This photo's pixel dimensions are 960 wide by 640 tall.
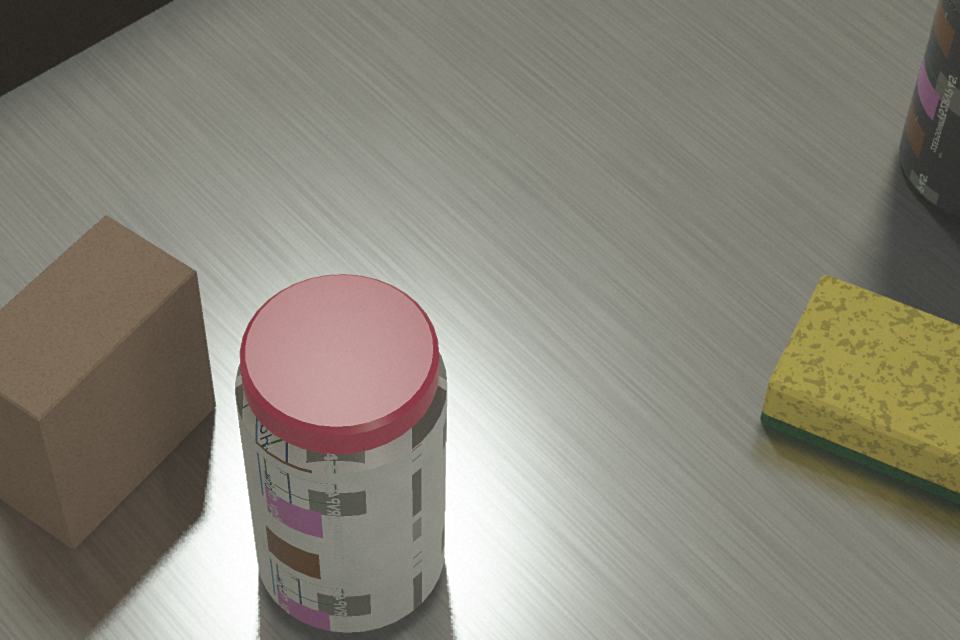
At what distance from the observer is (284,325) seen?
673 mm

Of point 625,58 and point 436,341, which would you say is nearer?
point 436,341

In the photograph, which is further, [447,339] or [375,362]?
[447,339]

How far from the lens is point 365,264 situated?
86.1 cm

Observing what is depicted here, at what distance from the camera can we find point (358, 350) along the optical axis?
668mm

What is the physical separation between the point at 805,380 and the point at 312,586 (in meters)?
0.212

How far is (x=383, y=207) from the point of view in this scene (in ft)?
2.887

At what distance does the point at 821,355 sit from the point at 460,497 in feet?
0.501

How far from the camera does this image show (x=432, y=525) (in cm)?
72.3

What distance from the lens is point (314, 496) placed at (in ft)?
2.217

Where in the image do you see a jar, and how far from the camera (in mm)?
(344, 450), 657 mm

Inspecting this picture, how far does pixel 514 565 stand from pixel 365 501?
11.3cm

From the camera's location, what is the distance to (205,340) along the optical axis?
77.8 cm

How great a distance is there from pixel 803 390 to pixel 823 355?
0.019m

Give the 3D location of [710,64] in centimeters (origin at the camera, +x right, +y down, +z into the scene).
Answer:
(10.6, -11.7, 93.6)

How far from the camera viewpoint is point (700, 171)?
896 millimetres

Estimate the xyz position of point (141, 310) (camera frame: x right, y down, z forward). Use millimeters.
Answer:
(-122, -3, 733)

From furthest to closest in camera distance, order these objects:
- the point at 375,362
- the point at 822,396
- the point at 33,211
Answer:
1. the point at 33,211
2. the point at 822,396
3. the point at 375,362
